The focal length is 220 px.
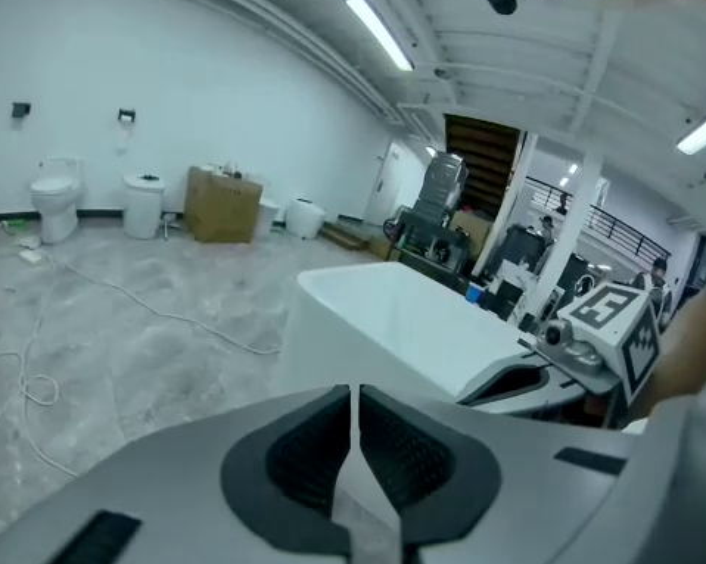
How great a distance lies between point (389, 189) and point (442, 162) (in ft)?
7.018

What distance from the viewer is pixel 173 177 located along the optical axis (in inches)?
77.24

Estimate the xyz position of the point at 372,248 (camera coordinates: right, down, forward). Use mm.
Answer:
(335, -591, 3829)

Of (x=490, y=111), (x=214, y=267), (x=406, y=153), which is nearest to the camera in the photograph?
(x=214, y=267)

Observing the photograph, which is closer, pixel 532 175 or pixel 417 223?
pixel 417 223

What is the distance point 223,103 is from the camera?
1919mm

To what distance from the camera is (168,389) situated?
65.8 centimetres

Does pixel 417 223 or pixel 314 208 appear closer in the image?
pixel 417 223

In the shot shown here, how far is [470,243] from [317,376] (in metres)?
2.721

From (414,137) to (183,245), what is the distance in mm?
5028

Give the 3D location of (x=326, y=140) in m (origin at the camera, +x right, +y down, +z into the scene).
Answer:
(-0.433, -2.323, 3.244)

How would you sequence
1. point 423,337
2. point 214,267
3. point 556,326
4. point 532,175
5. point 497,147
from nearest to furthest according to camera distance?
point 556,326 → point 423,337 → point 214,267 → point 497,147 → point 532,175

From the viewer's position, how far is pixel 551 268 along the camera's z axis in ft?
7.325

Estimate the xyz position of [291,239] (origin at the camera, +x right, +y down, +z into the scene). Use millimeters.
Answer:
(-876, -604, 3043)

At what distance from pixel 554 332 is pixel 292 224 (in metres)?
3.436

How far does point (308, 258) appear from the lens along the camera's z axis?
2559 millimetres

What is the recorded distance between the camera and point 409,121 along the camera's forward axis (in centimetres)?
363.0

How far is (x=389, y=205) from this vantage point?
5539 millimetres

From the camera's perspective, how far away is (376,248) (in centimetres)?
378.0

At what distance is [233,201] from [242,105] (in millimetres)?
1375

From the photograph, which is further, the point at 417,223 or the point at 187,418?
the point at 417,223

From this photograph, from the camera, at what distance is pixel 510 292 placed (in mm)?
2220

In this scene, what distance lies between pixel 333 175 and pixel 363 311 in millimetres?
3516
